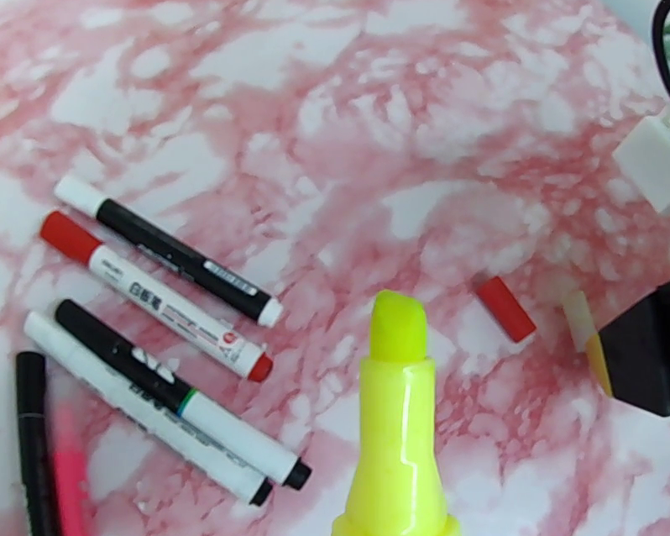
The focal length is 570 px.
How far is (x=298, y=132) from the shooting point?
0.344 m

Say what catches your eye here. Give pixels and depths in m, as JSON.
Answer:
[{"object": "markers", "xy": [159, 296], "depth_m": 0.262}, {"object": "yellow highlighter", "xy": [397, 423], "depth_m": 0.057}]

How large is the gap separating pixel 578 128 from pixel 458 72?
0.346 ft

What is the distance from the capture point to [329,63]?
37.8 cm

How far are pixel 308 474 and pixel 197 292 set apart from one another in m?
0.106

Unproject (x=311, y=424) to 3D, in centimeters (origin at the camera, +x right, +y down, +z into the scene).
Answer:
(-1.2, 7.5, 26.7)

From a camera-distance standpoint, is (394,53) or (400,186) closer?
(400,186)

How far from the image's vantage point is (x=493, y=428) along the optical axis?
11.22 inches

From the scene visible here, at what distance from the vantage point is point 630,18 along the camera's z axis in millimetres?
538

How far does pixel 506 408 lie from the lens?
292 mm

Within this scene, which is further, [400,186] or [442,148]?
[442,148]

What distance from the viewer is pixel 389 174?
0.345 m

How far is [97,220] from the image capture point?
28.1 centimetres

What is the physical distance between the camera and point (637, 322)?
0.239 m

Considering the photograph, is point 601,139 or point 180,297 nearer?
point 180,297

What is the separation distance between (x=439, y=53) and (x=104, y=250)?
11.24 inches

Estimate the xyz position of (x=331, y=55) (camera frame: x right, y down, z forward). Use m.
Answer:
(-0.005, -0.151, 0.382)

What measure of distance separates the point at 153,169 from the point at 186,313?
0.099m
